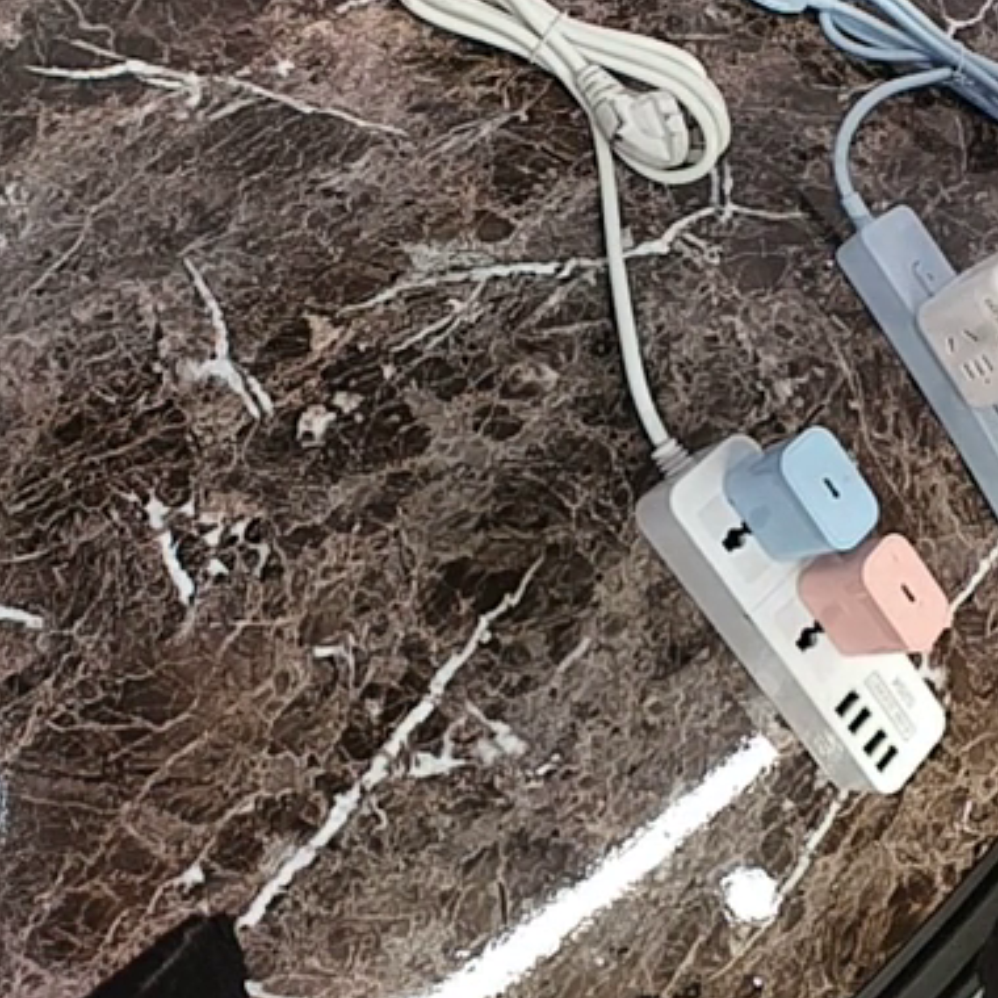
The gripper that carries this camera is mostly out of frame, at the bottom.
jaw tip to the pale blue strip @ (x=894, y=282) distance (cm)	37
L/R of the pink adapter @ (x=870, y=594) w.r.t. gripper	right
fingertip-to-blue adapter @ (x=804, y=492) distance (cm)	23
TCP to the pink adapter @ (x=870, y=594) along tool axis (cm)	20
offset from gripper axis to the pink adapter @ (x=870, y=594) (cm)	9 to the right, 7 down
